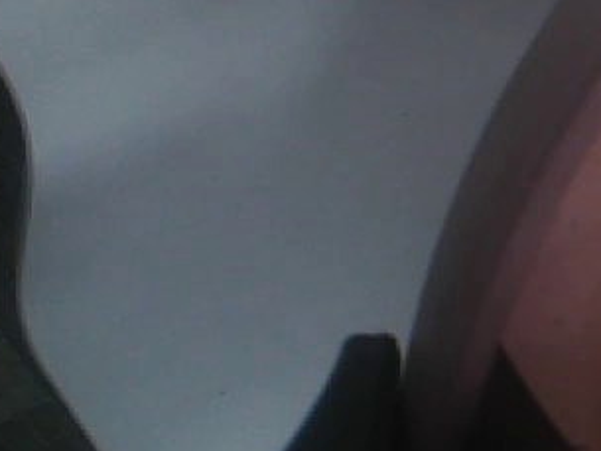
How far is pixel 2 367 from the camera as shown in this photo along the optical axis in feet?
3.588

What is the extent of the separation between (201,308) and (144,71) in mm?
59

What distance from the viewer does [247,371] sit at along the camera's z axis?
9.68 inches

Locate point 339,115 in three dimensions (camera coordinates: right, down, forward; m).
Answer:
(0.009, -0.025, 0.222)

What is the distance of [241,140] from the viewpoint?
0.218m

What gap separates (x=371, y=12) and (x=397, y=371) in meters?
0.124

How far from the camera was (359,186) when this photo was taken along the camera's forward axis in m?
0.231

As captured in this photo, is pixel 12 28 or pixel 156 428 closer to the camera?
pixel 12 28

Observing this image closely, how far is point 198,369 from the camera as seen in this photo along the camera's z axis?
24.2 centimetres

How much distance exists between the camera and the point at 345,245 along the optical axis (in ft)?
0.778

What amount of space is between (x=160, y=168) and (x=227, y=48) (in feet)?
0.099

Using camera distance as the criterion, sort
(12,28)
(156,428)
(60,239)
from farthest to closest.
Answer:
(156,428) > (60,239) > (12,28)

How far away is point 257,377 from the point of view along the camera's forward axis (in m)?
0.247

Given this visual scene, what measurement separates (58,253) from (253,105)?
52 mm

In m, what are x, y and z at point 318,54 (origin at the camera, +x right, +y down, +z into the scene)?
(0.004, -0.037, 0.214)

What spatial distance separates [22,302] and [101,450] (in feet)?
0.142

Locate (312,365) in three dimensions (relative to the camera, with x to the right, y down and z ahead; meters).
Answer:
(0.003, 0.035, 0.250)

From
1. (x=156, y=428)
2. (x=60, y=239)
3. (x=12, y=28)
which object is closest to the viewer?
(x=12, y=28)

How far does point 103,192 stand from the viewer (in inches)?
8.55

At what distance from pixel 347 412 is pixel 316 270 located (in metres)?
0.142

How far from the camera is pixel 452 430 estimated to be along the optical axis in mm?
95

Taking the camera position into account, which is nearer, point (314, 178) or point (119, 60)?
point (119, 60)
